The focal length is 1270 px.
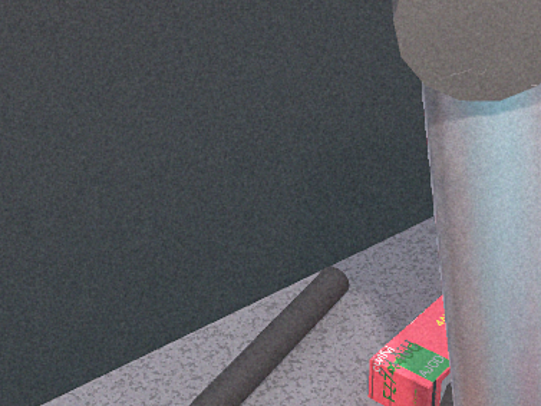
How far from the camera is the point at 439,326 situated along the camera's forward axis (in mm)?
877

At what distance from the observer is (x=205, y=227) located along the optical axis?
52.45 inches

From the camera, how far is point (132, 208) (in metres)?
1.258

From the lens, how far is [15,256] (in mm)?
1195

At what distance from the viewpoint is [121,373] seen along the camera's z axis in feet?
2.943

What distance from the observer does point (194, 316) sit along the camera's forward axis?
1.383 meters
